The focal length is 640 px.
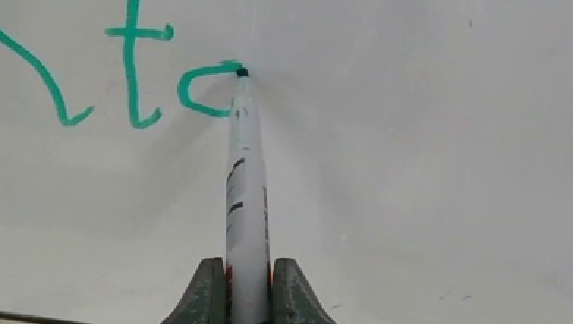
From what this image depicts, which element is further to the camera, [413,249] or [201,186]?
[413,249]

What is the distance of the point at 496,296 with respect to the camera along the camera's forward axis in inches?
10.88

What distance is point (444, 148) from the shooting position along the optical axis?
0.679ft

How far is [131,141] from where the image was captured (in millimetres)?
203

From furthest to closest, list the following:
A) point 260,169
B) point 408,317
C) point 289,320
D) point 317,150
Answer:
point 408,317
point 317,150
point 260,169
point 289,320

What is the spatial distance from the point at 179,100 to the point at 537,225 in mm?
141

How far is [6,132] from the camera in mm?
200

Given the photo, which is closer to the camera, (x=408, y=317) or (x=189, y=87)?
(x=189, y=87)

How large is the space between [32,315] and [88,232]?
7.6cm

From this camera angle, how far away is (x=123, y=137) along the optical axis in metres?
0.202

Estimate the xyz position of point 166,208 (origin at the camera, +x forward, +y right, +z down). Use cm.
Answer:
(22.9, -4.4, 1.7)

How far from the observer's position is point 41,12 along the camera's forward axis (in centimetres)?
16.7

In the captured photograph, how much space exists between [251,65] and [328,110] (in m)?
0.029

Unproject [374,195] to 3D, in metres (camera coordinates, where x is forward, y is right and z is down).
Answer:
(0.224, 0.031, 0.012)

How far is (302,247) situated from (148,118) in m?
0.085

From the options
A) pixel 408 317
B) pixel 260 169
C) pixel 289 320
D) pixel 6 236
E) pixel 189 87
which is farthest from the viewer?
pixel 408 317

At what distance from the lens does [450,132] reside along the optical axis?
20.2cm

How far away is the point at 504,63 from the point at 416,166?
4.7 cm

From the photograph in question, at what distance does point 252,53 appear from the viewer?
0.584 feet

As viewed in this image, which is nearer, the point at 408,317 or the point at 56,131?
the point at 56,131

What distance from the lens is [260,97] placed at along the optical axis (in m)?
0.191

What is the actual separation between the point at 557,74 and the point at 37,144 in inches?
6.35

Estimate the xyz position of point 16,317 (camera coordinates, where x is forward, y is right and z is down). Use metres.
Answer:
(0.286, -0.125, 0.072)
